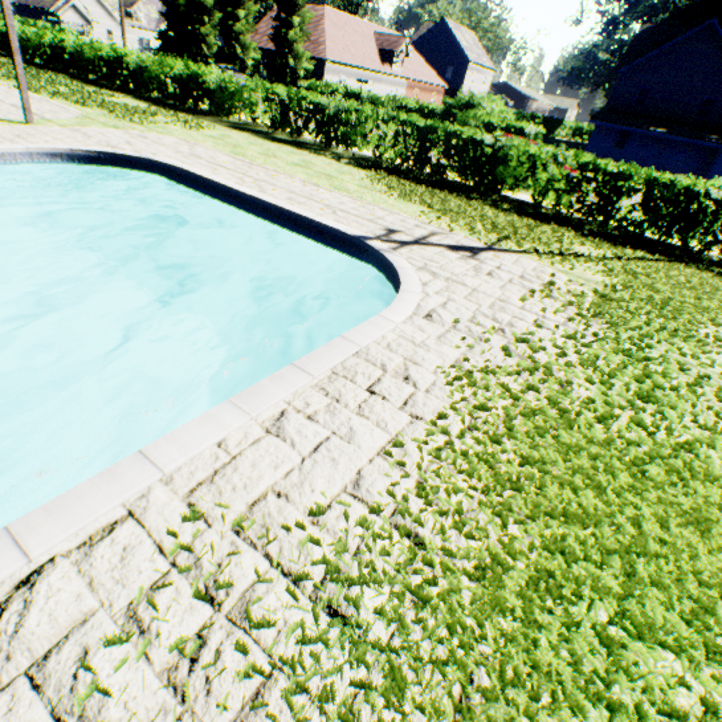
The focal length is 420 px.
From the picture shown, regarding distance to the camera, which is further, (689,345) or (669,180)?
(669,180)

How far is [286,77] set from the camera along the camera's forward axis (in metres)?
34.5

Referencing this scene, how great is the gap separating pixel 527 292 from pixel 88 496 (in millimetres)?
6837

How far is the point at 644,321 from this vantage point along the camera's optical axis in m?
7.04

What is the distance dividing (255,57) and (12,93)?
96.2 ft

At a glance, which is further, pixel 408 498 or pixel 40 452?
pixel 40 452

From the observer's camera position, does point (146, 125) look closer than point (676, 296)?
No

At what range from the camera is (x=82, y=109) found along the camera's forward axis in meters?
14.8

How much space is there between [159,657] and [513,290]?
6.79 meters

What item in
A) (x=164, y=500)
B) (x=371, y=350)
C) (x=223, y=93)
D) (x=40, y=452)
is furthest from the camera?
(x=223, y=93)

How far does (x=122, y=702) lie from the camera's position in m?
2.02

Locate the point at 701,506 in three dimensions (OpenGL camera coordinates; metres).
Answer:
(2.86, -1.22, -3.71)

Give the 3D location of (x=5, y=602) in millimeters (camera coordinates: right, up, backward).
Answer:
(-1869, -1263, -2240)

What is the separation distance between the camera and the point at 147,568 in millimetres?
2511

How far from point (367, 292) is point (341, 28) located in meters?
44.4

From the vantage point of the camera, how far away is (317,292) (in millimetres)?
9274

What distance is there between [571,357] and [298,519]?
4356mm

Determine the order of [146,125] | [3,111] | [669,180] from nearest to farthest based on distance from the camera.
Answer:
[669,180] < [3,111] < [146,125]

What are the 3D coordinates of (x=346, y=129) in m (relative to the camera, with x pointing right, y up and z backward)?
(-0.55, 8.71, -15.48)

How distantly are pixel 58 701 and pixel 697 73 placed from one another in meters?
51.4

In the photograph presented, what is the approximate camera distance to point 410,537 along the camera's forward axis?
301 cm

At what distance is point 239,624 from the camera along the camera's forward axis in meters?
2.37

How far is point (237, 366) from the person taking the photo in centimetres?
896
